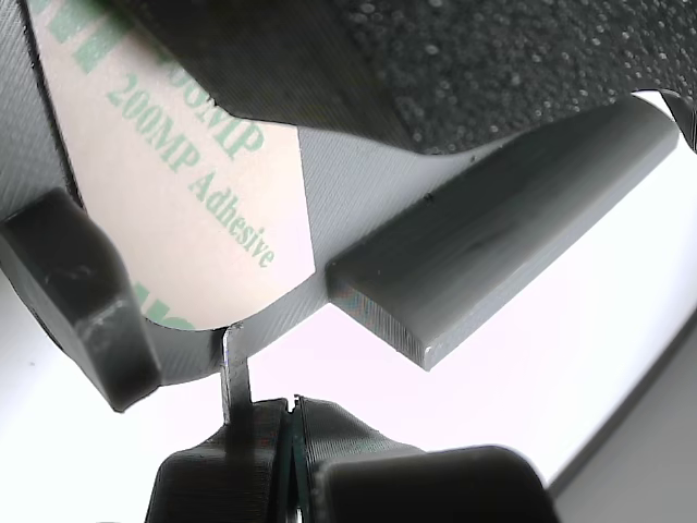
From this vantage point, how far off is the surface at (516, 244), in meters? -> 0.122 meters.
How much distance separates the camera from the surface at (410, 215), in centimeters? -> 12.5 centimeters.
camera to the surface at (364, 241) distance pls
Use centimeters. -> 12.0 centimeters.
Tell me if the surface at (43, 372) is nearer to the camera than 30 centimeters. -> Yes.
